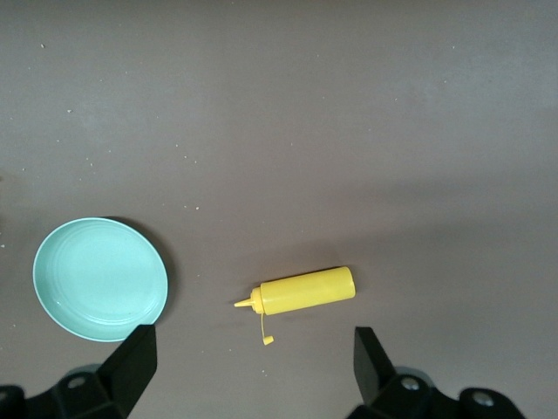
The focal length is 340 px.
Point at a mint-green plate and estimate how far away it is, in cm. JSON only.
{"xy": [99, 275], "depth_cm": 51.9}
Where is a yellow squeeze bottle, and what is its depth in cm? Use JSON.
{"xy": [330, 285], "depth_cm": 49.2}
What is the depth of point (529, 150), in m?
0.498
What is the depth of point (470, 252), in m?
0.528
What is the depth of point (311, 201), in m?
0.506
